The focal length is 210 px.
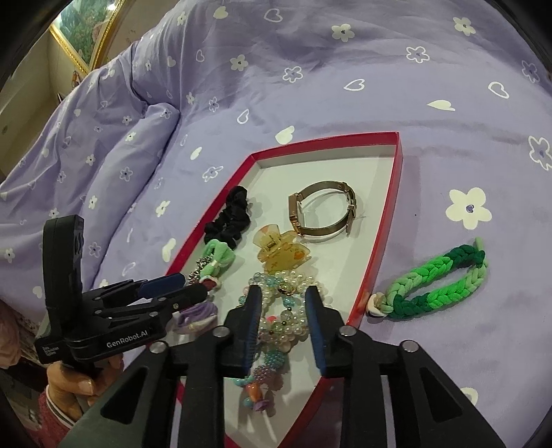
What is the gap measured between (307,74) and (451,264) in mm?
402

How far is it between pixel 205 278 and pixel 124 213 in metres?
0.53

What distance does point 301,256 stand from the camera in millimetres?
167

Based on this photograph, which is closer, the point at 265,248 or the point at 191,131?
the point at 265,248

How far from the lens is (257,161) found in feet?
1.00

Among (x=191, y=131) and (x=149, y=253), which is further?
(x=191, y=131)

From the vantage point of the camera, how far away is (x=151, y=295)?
194 mm

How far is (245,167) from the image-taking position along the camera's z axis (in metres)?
0.29

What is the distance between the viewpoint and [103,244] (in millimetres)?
467

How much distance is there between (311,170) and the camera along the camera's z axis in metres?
0.24

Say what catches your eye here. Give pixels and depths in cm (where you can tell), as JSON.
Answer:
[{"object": "bracelets", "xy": [286, 310]}, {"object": "green braided bracelet", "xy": [437, 279]}, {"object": "tray", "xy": [379, 234], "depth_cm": 12.4}]

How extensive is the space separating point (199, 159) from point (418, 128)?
0.41 m

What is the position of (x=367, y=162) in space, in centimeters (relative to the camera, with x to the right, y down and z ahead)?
(9.2, -7.8, 20.1)

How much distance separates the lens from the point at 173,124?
0.59m

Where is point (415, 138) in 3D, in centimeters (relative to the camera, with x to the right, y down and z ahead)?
(14.4, -10.5, 17.5)

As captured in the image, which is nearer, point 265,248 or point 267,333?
point 267,333

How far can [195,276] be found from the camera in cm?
21.5

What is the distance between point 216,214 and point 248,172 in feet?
0.26
